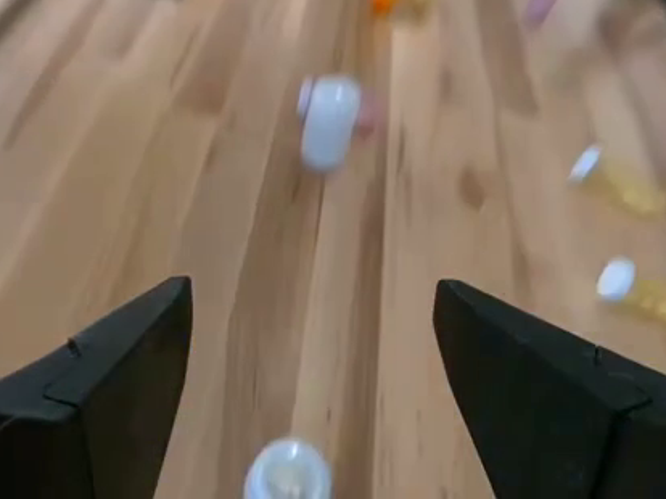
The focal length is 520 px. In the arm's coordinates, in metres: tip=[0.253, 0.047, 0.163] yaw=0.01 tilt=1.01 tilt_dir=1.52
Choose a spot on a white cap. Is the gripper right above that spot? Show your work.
White cap: at (287, 472)
Going straight down, the gripper lands at: (263, 480)
Offset right in the picture ≈ 0.011 m
Offset up in the picture ≈ 0.004 m
Picture right, in the arm's axes = (cos(yaw), sin(yaw)) = (cos(0.01), sin(0.01)) = (1.000, 0.010)
Picture up, in the arm's axes = (-sin(yaw), cos(yaw)) = (-0.010, 1.000)
Move = offset right × picture right + offset up × picture up = 0.011 × (1.000, 0.010) + 0.004 × (-0.010, 1.000) = (0.011, 0.004) m
New position = tip + move = (0.253, 0.047) + (0.011, 0.004) = (0.264, 0.051) m
Distance to move = √(0.011² + 0.004²) = 0.012 m
Lined up (within 0.02 m)? 0.012 < 0.02, so yes
